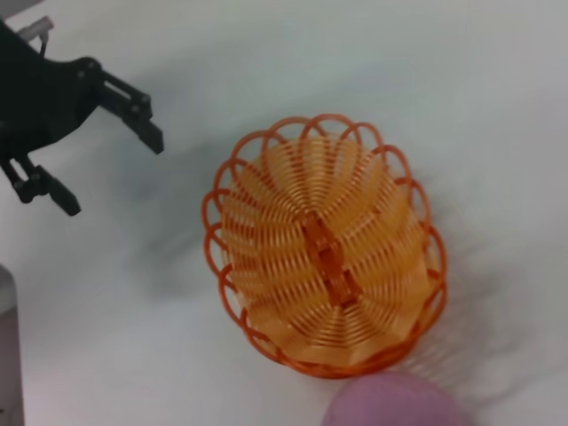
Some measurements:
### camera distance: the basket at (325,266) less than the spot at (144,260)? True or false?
true

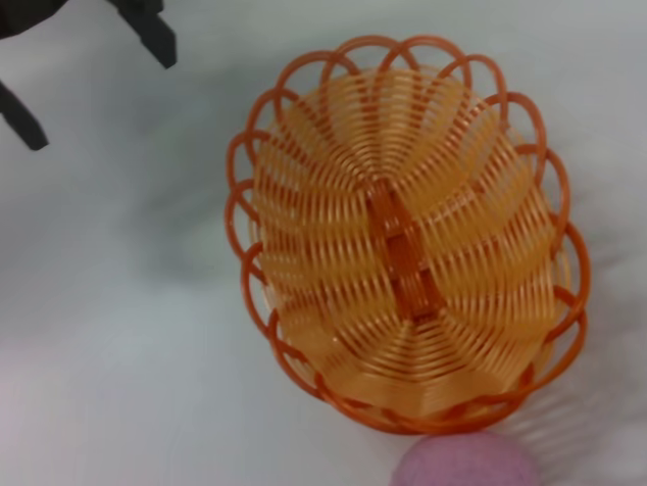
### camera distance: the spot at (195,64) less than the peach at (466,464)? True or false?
false

